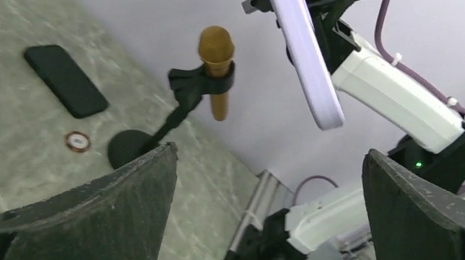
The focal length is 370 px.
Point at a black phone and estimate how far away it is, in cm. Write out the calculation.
Position in the image: (55, 66)
Edge pixels: (38, 46), (95, 114)
Size in the image = sqrt((95 - 38)^2 + (114 - 46)^2) = 89 px
True size ≈ 15.5 cm
Distance from the camera = focal length * true size / size in the image = 370 * 15.5 / 89 = 64.4 cm
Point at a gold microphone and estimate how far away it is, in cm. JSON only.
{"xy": [217, 49], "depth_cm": 47.1}
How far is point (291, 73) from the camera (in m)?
0.796
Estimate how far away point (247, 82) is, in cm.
82.2
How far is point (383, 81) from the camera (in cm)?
41.1
